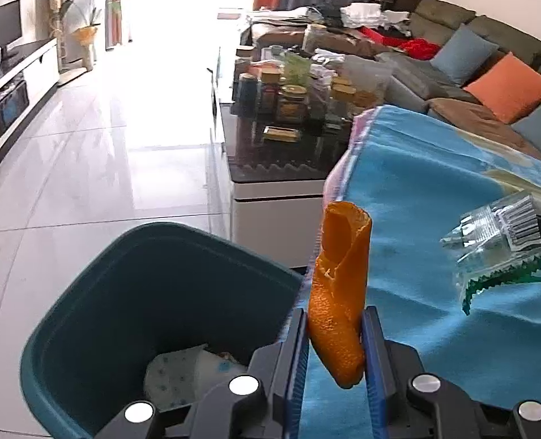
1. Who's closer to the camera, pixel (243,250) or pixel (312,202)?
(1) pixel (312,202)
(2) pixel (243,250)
2
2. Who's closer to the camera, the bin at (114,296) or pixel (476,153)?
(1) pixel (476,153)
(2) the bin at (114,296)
2
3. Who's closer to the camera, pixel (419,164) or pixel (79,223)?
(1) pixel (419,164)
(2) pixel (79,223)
1
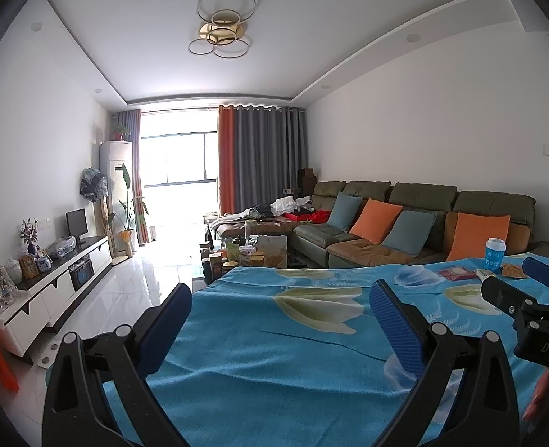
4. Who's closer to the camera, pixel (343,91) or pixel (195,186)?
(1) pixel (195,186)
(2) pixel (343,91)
2
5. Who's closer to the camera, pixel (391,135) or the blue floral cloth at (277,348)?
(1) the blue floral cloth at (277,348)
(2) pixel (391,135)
1
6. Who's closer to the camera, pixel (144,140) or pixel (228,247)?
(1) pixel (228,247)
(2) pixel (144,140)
1
